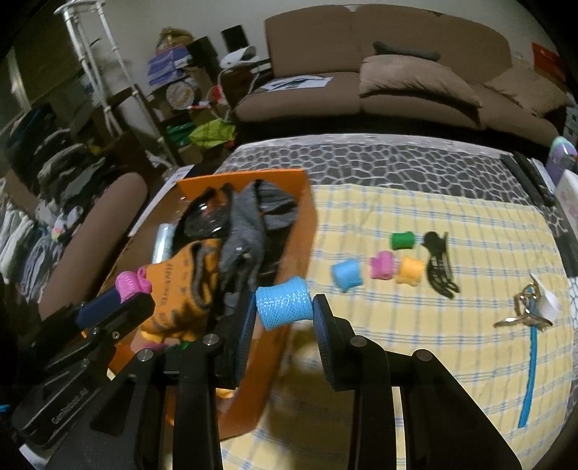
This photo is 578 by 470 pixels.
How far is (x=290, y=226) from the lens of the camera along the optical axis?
254 millimetres

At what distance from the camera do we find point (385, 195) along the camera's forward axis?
0.33 meters

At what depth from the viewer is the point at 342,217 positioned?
319mm

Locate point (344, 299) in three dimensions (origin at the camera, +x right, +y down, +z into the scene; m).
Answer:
(0.069, 0.068, 0.242)

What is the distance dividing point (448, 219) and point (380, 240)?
0.12m

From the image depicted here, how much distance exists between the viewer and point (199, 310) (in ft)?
0.67

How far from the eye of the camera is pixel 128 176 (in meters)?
0.70

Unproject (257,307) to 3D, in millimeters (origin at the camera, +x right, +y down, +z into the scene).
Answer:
(-14, 36, 114)

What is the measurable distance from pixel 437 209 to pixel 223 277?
32.3 centimetres

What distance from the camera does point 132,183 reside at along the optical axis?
0.71m

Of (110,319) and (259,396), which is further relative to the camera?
(259,396)

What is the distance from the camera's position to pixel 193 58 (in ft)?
3.64

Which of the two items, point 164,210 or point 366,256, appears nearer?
point 366,256

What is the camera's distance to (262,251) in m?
0.21

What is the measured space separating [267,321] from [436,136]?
1.01 m

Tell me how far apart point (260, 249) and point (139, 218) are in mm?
764

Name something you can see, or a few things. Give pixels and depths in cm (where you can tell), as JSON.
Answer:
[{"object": "brown sofa", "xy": [325, 99], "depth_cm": 79.1}, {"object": "pink roller", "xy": [382, 264], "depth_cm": 24.3}, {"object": "white scoop", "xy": [547, 306]}, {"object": "orange roller", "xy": [410, 270], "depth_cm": 22.3}, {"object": "green roller", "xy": [403, 239], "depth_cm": 25.5}, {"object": "brown chair", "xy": [94, 231], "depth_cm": 56.7}]

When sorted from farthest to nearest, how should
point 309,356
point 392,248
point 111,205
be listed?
1. point 111,205
2. point 392,248
3. point 309,356
